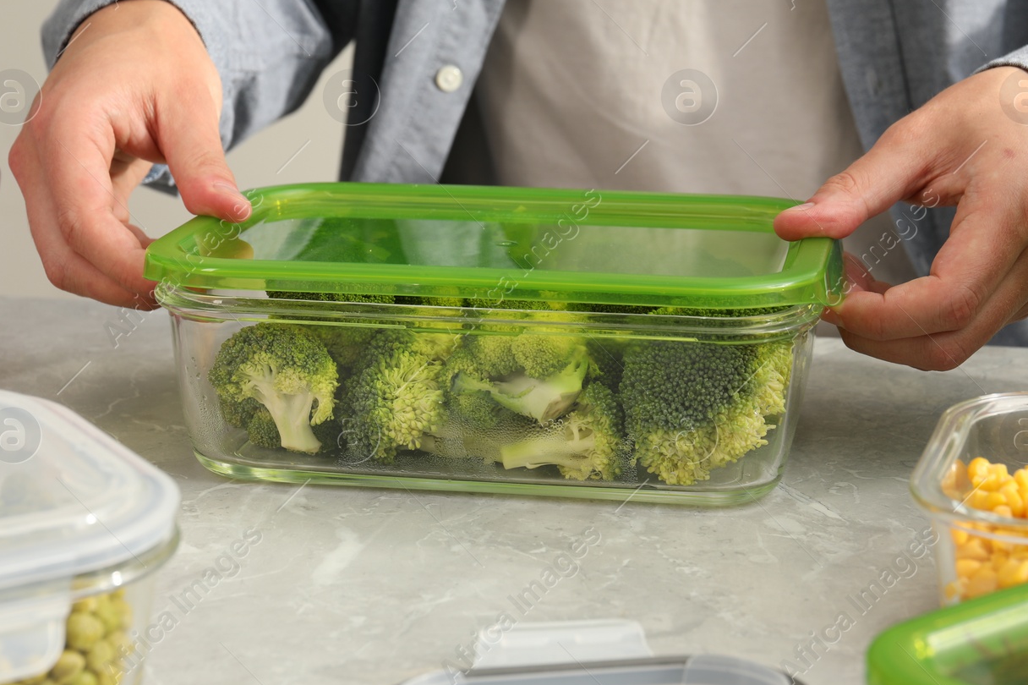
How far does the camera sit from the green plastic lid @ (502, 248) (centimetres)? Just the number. 59
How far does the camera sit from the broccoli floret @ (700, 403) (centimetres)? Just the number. 54
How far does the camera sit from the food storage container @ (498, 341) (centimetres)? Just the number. 54
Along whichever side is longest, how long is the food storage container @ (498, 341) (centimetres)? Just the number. 20
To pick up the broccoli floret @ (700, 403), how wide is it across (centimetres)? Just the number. 5
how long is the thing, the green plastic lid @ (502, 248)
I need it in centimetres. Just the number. 23
